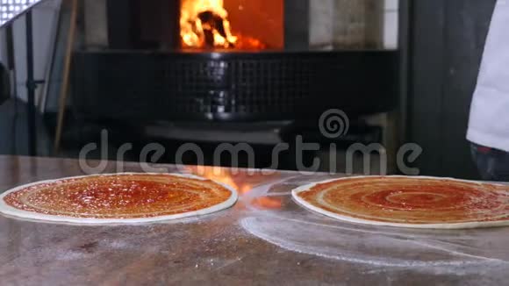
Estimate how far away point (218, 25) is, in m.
2.680
